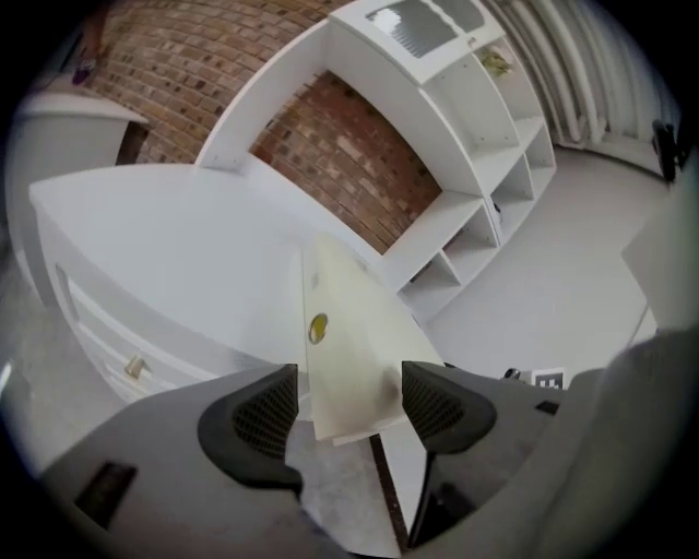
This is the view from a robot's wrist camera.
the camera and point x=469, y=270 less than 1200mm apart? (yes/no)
Yes.
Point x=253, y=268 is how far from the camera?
About 223mm.
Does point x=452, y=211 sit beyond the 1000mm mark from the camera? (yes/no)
No.
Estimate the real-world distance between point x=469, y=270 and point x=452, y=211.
About 295mm.
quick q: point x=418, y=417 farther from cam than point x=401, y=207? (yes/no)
No.
